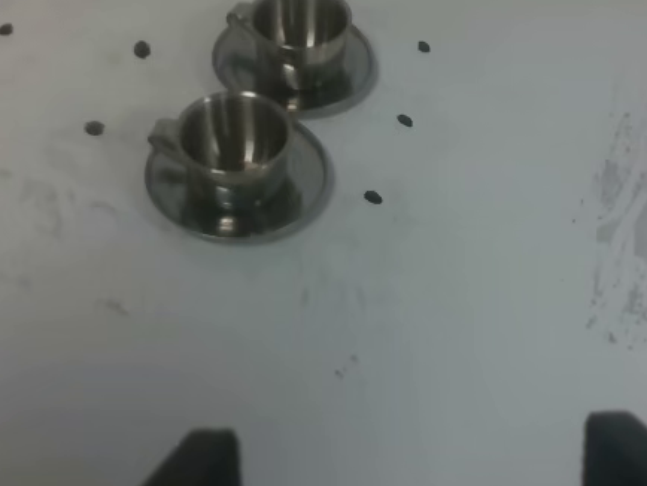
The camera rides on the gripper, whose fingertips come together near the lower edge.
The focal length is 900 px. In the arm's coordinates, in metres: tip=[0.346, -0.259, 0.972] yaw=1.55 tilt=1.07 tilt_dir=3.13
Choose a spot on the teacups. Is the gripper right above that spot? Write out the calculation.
Teacups: pixel (231, 139)
Going straight down, the gripper lands: below the image
Gap right in the image ~ -0.077 m
Gap up in the image ~ 0.281 m
Image right, in the arm's axes = (cos(yaw), sin(yaw)) = (cos(1.55), sin(1.55)) = (0.021, 1.000)
Image up, in the arm's axes = (-sin(yaw), cos(yaw)) = (-1.000, 0.021)
Move = gap right * image right + gap up * image up = -0.077 * (0.021, 1.000) + 0.281 * (-1.000, 0.021) = (-0.283, -0.071) m
New position = tip + move = (0.346, -0.259) + (-0.283, -0.071) = (0.063, -0.330) m
Length of the move = sqrt((-0.283)**2 + (-0.071)**2) = 0.292 m
Lined up (within 0.02 m)? 0.292 >= 0.02, so no
